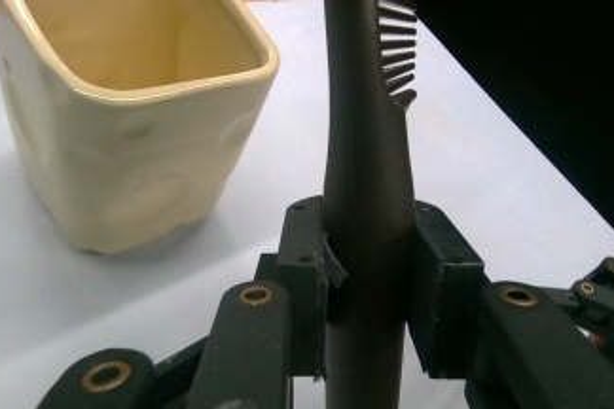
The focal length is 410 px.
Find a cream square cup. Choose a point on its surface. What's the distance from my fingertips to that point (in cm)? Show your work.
Where the fingertips would meet: at (355, 234), depth ≈ 11.2 cm
Cream square cup: at (139, 76), depth ≈ 21.3 cm
Ahead = object depth - fingertip depth = 21.3 - 11.2 = 10.1 cm
Right of the fingertips ≈ -10.3 cm
Down from the fingertips ≈ -8.0 cm
Distance = √(ahead² + right² + down²) = √(10.1² + (-10.3)² + (-8.0)²) = 16.5 cm
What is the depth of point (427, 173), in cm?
35.1
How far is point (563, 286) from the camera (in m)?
0.352
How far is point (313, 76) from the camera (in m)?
0.351
